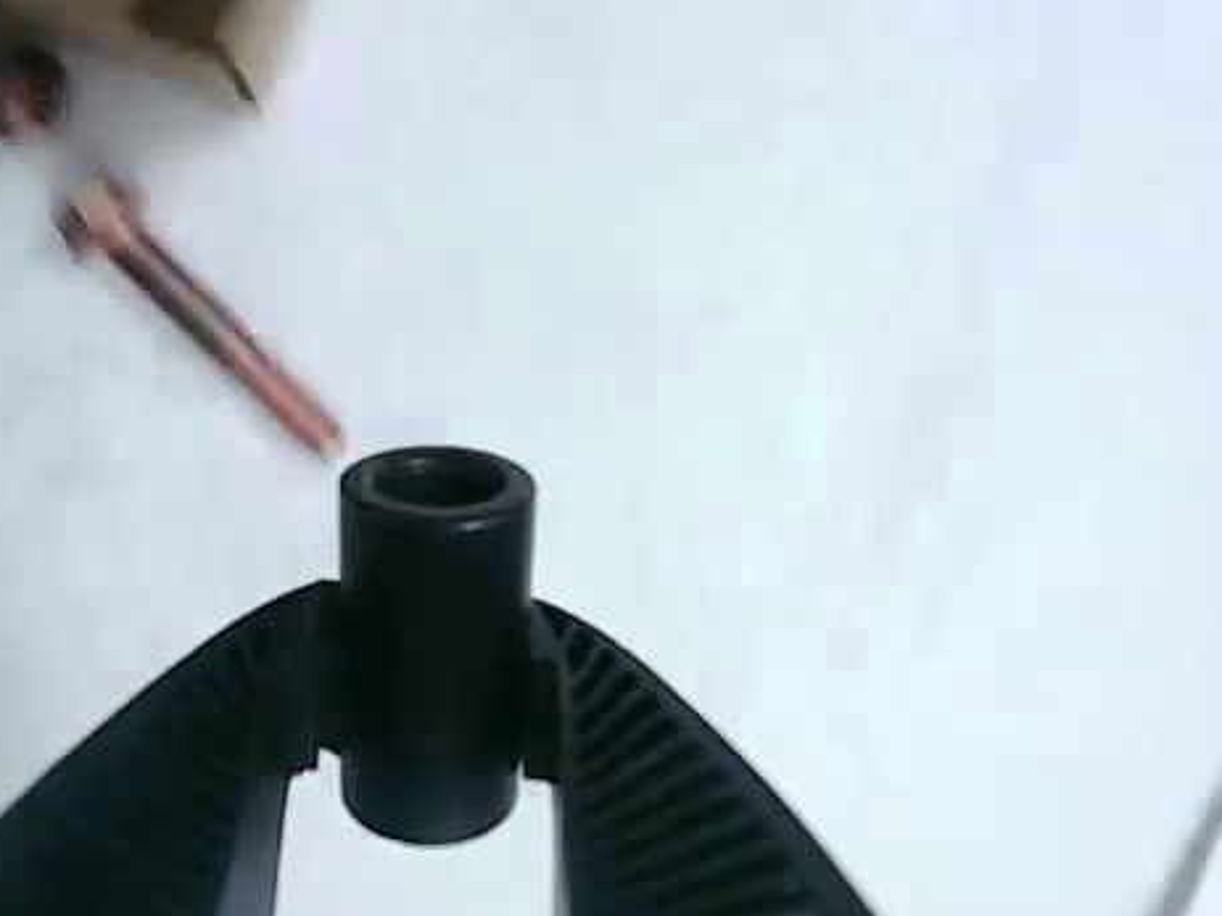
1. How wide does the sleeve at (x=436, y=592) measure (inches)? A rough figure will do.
My estimate is 1 in.
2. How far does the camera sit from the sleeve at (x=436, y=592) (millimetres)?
Roughly 121 mm from the viewpoint.
